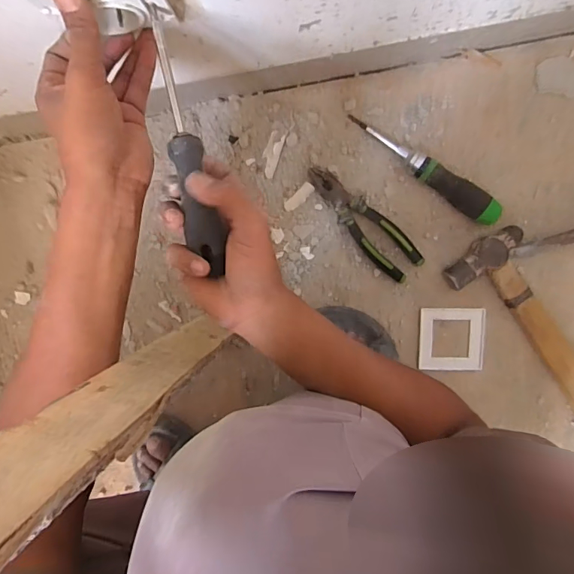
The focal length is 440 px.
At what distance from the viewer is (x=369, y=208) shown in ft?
1.887

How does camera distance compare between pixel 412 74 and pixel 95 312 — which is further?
pixel 412 74

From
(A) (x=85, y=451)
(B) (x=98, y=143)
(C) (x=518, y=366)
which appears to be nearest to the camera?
(A) (x=85, y=451)

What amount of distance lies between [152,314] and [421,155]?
422 mm

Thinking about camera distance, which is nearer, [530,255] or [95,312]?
[95,312]

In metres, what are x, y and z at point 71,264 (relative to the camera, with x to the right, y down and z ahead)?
(-0.150, -0.016, 0.305)

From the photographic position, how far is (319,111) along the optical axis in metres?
0.568

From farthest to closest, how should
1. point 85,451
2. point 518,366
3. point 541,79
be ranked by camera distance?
point 518,366, point 541,79, point 85,451

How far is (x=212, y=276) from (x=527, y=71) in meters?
0.484

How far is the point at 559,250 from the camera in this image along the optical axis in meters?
0.569

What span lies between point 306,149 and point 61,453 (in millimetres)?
472

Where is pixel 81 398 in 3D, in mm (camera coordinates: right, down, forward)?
(-127, 69, 270)

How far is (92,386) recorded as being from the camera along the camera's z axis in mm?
291

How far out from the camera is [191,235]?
1.066 feet

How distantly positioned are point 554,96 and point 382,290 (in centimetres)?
32.0

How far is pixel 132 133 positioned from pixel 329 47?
0.257m

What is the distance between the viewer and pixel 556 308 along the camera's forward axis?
59.0 cm

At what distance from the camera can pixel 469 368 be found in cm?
60.8

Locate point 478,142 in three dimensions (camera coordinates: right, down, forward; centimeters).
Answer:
(24.8, -18.7, 56.6)

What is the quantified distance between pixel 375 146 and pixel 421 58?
11.4 centimetres

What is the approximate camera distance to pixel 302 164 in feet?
1.919

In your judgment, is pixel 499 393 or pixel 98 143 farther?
pixel 499 393

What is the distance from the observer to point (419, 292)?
600 mm
